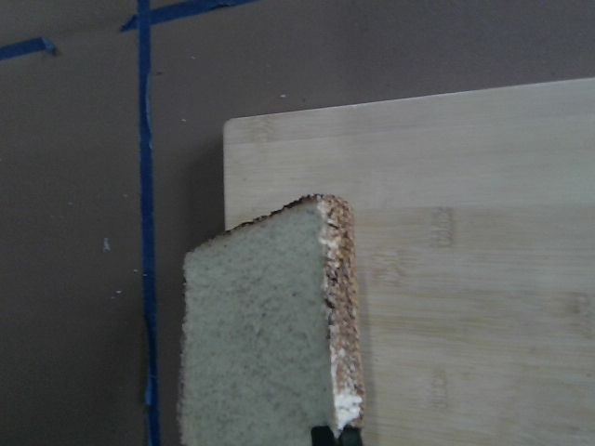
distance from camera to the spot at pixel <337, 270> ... 16.0 cm
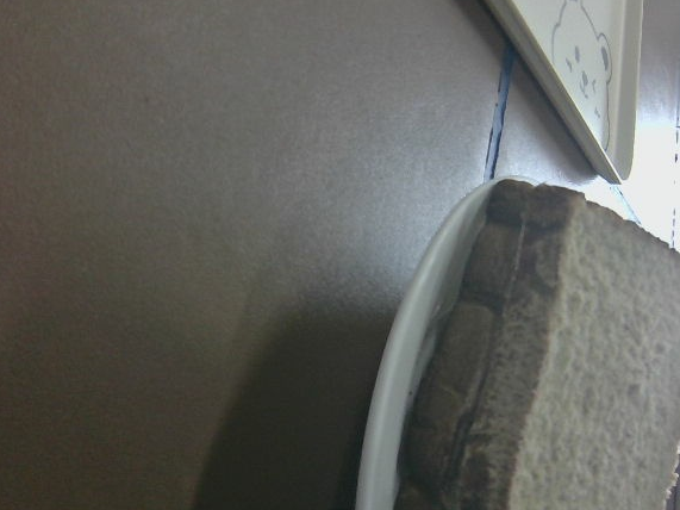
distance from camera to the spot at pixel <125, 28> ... 11.7 cm
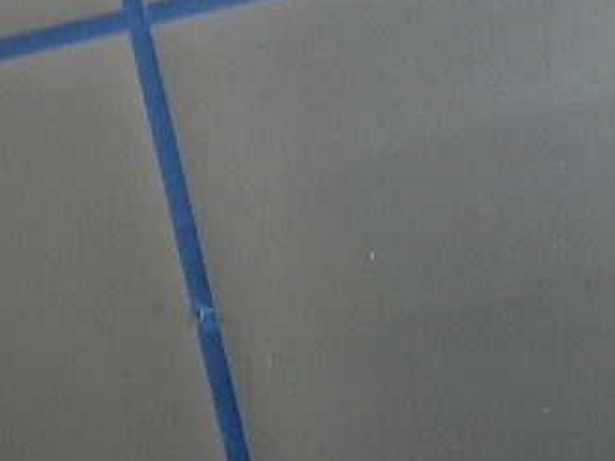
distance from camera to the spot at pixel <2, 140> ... 36.9 cm
